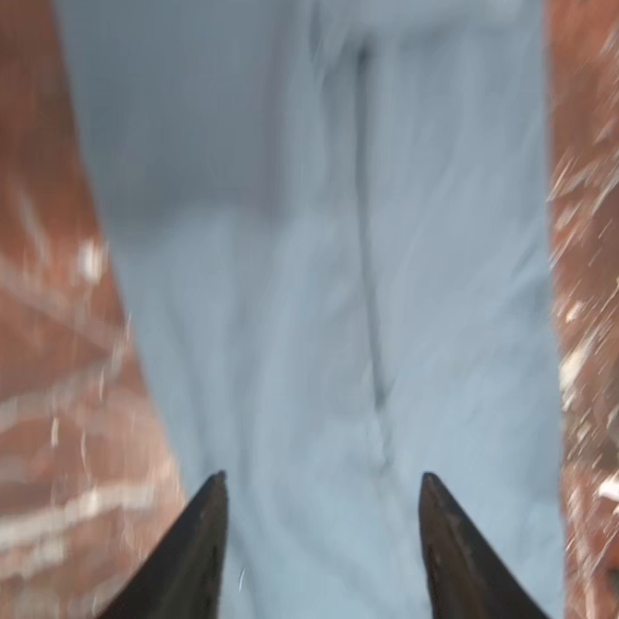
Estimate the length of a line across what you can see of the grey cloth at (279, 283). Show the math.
Real size: about 25.0 cm
Opposite edges: (121, 290), (549, 273)
Size in pixels = sqrt((549 - 121)^2 + (290 - 273)^2) = 428 px
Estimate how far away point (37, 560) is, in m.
0.184
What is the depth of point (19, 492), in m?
0.178
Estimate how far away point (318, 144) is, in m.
0.191
